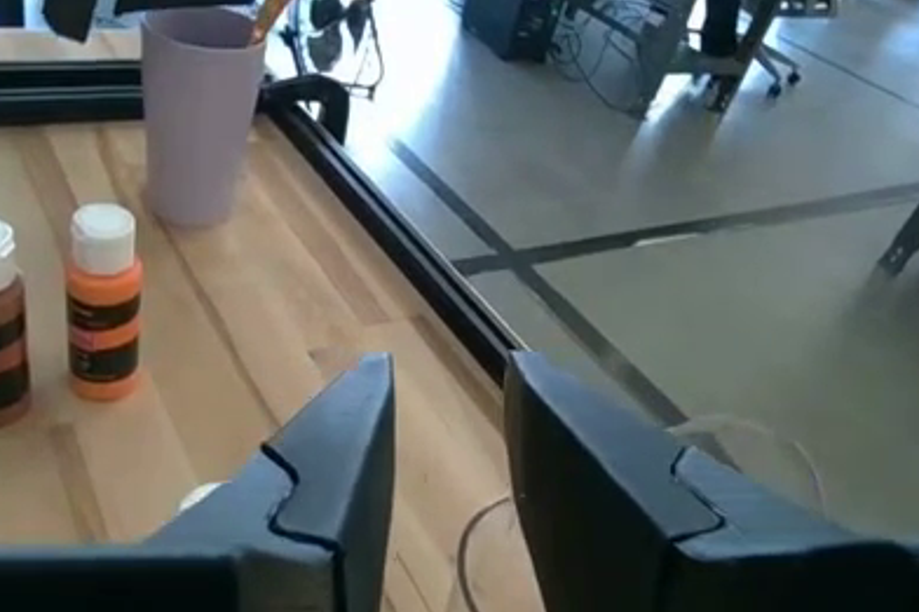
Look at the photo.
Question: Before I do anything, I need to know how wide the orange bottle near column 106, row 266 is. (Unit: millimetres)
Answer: 31

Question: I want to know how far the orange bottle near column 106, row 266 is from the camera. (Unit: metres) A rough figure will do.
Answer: 0.34

